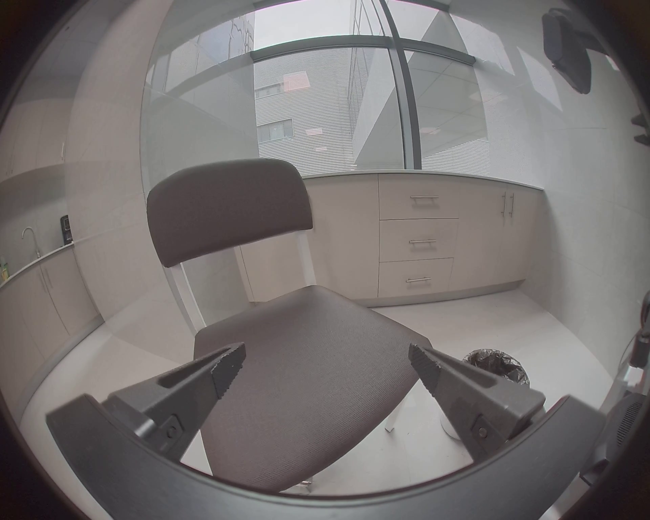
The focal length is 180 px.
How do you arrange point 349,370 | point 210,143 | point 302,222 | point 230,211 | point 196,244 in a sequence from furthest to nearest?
point 210,143, point 302,222, point 230,211, point 196,244, point 349,370

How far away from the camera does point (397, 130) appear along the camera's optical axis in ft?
3.564

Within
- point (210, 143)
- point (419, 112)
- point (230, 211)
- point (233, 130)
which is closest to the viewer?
point (230, 211)

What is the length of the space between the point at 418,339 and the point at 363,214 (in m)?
0.658

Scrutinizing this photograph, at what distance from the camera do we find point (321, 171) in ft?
4.143

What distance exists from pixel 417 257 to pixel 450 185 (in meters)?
0.415

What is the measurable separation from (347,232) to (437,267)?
56.3 cm

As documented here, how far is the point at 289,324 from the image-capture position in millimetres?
342

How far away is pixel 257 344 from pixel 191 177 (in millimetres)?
363

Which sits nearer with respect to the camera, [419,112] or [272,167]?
[272,167]

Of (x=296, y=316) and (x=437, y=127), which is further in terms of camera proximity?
(x=437, y=127)

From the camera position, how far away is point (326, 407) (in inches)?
6.89

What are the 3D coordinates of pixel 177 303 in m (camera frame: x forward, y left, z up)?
(0.504, 0.534, -0.157)

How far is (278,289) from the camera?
998mm

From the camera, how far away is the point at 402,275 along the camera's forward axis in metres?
0.922

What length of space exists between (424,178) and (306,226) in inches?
26.20

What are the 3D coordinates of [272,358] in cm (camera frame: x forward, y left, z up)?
(25.8, 8.7, -16.2)

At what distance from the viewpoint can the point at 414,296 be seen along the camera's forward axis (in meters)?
1.014

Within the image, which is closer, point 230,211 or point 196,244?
point 196,244

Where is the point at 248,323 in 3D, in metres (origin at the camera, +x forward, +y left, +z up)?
(0.355, 0.168, -0.140)

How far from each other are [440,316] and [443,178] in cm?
77.0

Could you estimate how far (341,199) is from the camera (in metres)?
0.800

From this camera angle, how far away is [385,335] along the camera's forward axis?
285 millimetres
